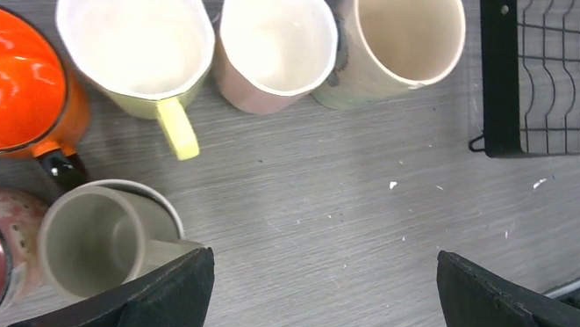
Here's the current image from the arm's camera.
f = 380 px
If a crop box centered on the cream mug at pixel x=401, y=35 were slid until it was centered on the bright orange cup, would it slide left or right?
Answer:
Left.
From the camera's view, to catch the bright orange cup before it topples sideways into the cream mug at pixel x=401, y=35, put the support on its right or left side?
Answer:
Right.
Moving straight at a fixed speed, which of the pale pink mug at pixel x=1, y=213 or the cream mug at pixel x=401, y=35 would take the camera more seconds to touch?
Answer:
The cream mug.
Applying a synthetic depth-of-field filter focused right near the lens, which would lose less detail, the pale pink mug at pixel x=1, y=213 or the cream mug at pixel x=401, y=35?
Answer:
The pale pink mug.
